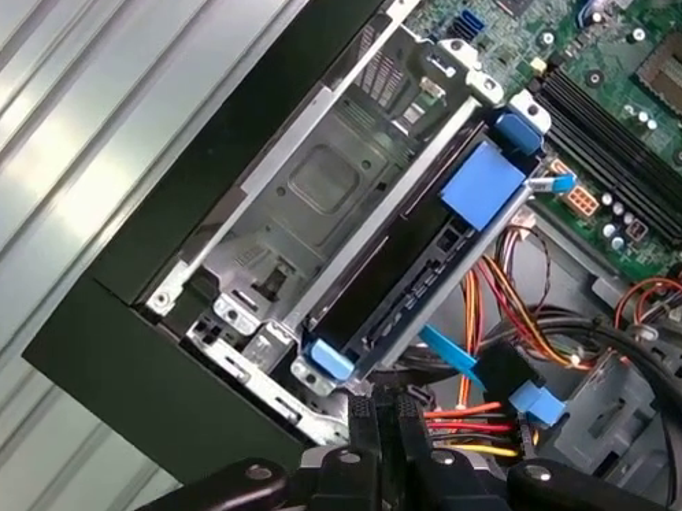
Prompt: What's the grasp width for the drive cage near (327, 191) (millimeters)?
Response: 85 millimeters

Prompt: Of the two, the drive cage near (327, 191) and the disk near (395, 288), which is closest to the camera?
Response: the disk

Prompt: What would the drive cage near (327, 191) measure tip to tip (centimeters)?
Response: 13.9 centimeters

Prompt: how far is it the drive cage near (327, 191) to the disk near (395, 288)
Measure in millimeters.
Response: 157 millimeters

